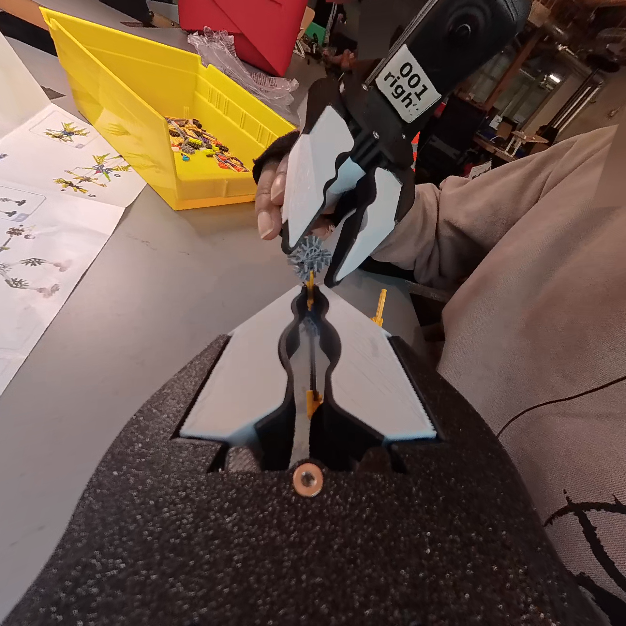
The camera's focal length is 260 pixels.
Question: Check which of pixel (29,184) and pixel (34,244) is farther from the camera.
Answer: pixel (29,184)

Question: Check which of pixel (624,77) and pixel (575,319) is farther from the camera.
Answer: pixel (624,77)

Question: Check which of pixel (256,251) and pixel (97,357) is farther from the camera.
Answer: pixel (256,251)

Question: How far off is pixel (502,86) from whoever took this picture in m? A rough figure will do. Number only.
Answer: 4.73

